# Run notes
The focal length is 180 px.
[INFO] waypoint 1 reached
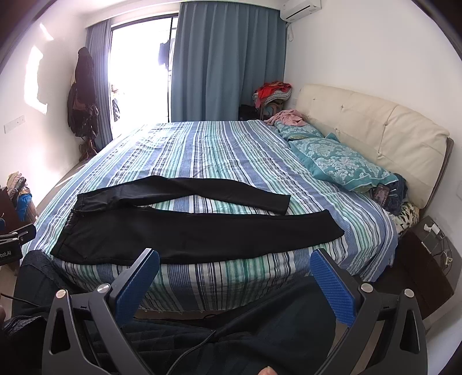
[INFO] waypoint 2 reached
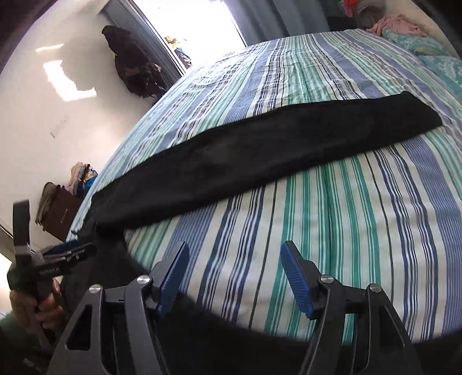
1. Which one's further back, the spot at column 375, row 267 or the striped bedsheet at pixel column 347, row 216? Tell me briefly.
That would be the striped bedsheet at pixel column 347, row 216.
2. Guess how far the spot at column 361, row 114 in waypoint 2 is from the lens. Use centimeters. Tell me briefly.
It's about 20.8 centimetres away.
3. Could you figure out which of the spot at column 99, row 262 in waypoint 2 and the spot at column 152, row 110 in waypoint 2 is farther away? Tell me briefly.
I think the spot at column 152, row 110 in waypoint 2.
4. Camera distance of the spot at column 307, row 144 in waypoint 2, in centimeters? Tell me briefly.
Around 20.4 centimetres.
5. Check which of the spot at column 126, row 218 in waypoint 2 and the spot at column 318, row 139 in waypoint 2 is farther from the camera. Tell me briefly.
It's the spot at column 126, row 218 in waypoint 2.
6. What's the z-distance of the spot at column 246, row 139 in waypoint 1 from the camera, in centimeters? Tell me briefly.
Looks like 136.0 centimetres.
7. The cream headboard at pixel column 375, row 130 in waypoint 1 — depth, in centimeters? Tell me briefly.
79.0 centimetres, roughly.
